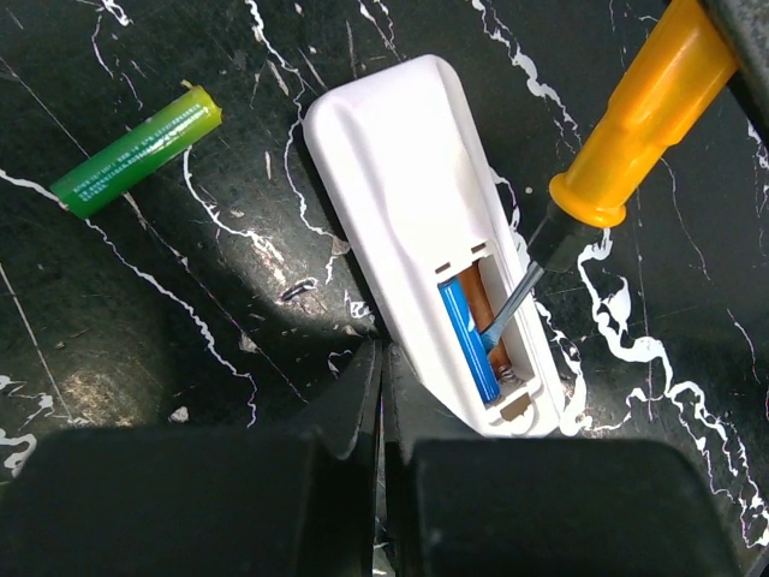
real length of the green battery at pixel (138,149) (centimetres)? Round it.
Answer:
4
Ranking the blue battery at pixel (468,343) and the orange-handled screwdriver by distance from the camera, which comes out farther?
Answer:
blue battery
